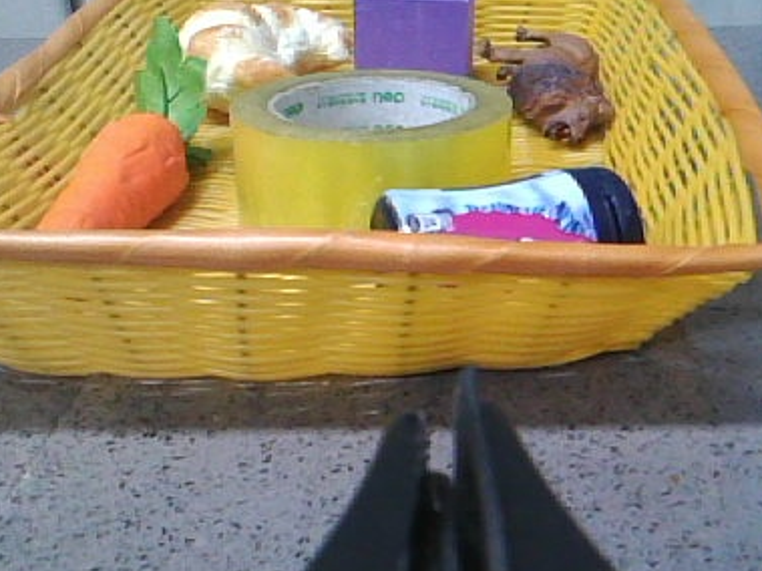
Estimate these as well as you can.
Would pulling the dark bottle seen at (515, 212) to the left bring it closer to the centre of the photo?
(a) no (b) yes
b
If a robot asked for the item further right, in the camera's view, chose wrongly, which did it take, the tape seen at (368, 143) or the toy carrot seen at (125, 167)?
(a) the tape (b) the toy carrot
b
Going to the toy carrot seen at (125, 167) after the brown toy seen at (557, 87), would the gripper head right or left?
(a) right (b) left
b
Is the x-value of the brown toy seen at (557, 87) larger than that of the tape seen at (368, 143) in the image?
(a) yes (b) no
a
